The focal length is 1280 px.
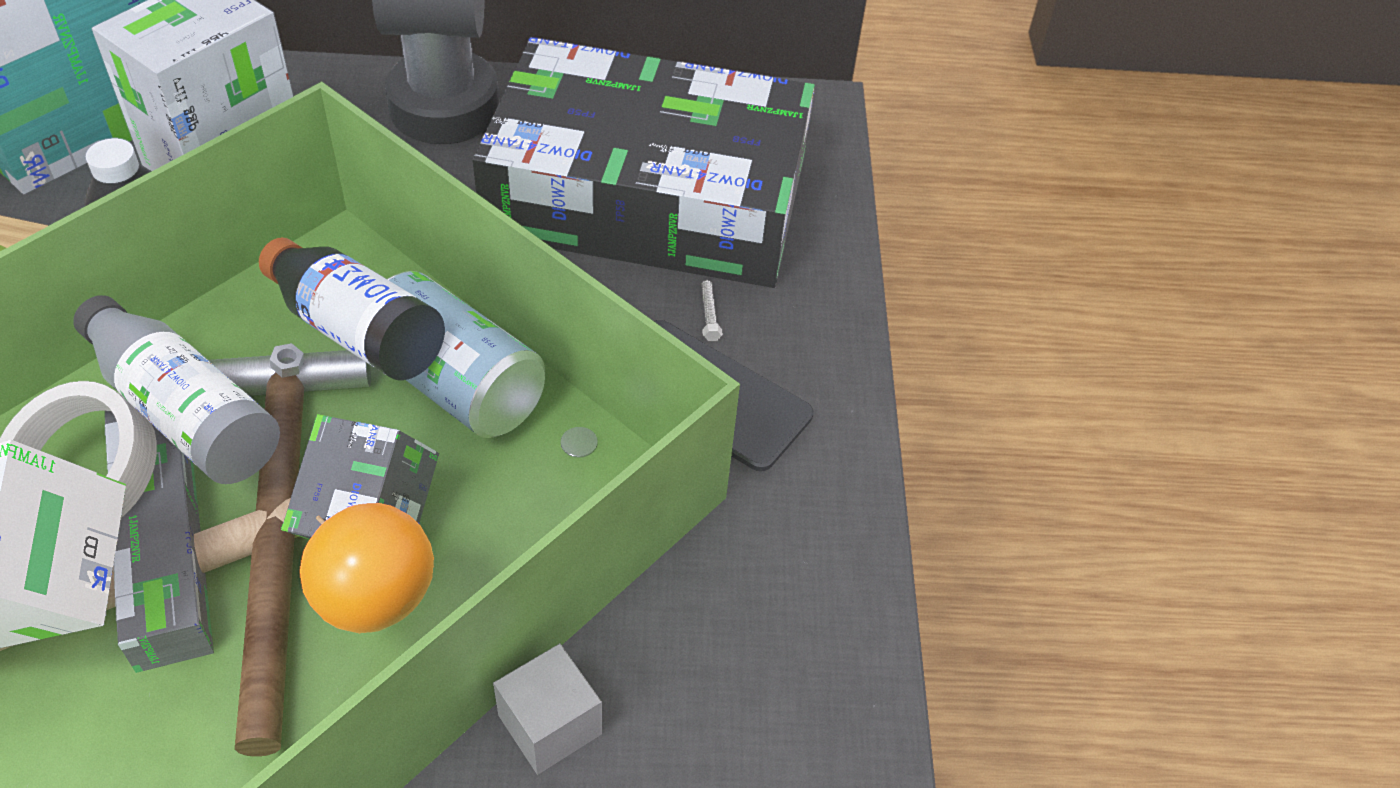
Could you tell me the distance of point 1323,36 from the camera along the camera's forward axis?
2137 mm

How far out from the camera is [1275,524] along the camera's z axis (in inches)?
63.64

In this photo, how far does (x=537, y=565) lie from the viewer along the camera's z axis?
27.23 inches

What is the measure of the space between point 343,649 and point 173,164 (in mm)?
348

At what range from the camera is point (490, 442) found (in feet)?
2.86

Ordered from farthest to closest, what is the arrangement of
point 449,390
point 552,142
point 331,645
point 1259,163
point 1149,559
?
point 1259,163 > point 1149,559 > point 552,142 > point 449,390 > point 331,645

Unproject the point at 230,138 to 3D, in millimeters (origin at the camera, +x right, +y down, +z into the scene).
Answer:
(-323, -176, 881)

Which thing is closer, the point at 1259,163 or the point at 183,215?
the point at 183,215

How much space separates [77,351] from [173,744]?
30.6 centimetres

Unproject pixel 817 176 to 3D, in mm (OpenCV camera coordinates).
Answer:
(98, -181, 1067)

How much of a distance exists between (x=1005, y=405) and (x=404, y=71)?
3.161ft

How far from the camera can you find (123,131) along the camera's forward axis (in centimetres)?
103.8

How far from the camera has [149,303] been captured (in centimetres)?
90.9

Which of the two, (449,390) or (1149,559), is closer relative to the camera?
(449,390)

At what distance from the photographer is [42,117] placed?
38.48 inches

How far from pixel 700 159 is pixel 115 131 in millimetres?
479

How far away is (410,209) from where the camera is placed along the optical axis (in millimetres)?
928
